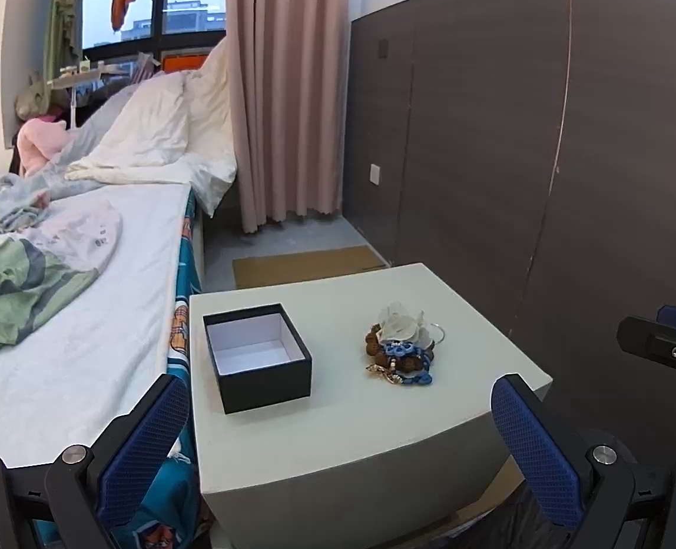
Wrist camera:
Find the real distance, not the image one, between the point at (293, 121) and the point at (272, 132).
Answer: 0.4 feet
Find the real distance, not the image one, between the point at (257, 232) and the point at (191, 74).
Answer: 3.5 feet
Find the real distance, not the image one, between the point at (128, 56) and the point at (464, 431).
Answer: 10.0 feet
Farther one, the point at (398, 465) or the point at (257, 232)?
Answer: the point at (257, 232)
